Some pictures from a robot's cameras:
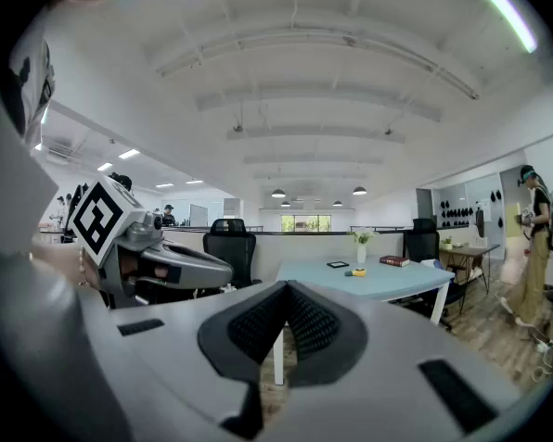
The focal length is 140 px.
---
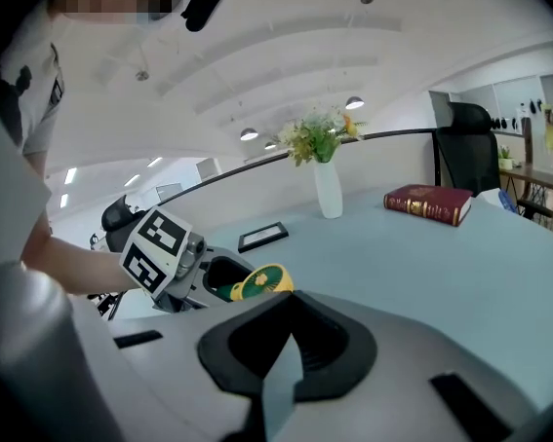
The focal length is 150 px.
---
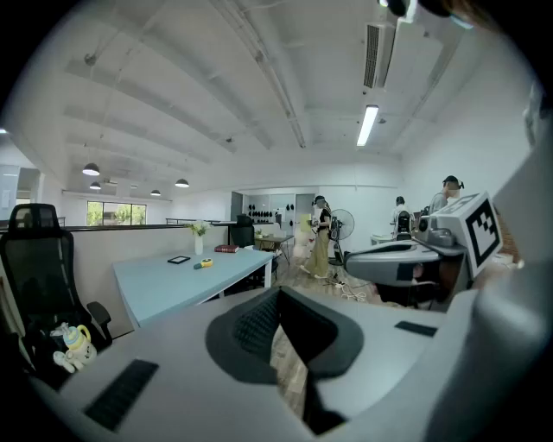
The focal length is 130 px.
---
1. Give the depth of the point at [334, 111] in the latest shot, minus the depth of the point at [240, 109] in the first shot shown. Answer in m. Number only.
-0.47
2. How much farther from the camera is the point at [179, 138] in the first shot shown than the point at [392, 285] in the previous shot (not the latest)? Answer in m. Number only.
2.11
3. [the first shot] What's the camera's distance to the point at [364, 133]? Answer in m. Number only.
3.16
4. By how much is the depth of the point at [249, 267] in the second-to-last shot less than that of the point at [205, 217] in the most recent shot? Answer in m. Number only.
4.94
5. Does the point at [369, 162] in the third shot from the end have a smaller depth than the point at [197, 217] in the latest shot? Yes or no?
Yes.
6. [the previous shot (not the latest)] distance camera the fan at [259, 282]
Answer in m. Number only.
0.21
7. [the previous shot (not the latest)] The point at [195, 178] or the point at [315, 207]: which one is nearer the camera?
point at [315, 207]
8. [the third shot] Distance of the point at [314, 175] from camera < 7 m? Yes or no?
Yes.
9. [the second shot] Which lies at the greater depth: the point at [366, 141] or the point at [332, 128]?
point at [366, 141]
